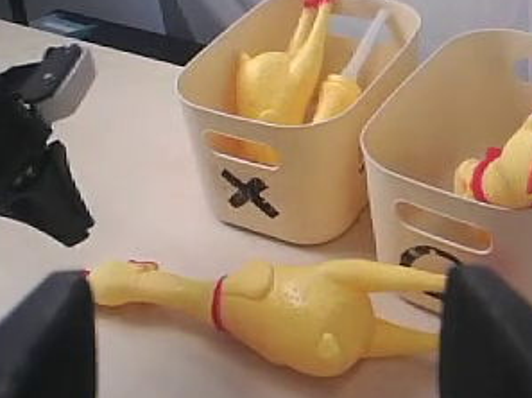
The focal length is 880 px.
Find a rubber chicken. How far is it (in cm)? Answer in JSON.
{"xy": [308, 320], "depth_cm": 64.4}
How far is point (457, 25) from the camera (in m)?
1.036
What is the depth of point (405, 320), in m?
0.737
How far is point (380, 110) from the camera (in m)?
0.736
